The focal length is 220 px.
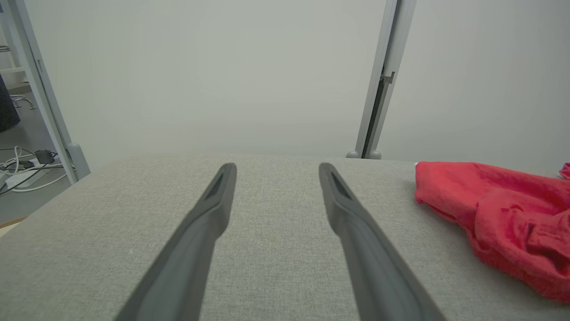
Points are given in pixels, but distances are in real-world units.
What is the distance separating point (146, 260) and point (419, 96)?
78.2 centimetres

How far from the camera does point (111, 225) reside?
0.255 m

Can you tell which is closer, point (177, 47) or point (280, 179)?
point (280, 179)

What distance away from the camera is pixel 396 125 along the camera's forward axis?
0.722m

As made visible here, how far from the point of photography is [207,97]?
26.28 inches

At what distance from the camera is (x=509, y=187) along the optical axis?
252 millimetres

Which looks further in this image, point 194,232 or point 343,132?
point 343,132

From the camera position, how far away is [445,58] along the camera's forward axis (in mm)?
621

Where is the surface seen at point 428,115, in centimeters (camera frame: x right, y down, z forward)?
(46.8, -12.5, 70.0)

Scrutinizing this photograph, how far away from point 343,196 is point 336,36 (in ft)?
2.046

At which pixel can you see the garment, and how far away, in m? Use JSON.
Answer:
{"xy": [503, 218], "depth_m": 0.201}

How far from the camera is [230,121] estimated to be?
0.703 meters

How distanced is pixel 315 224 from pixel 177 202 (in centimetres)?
18.7

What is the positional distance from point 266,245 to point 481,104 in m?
0.827

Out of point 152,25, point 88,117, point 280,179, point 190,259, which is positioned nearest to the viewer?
point 190,259

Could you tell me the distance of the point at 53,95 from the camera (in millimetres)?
657

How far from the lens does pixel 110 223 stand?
0.847 feet

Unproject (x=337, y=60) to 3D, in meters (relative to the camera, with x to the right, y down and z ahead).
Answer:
(0.151, -0.267, 0.621)
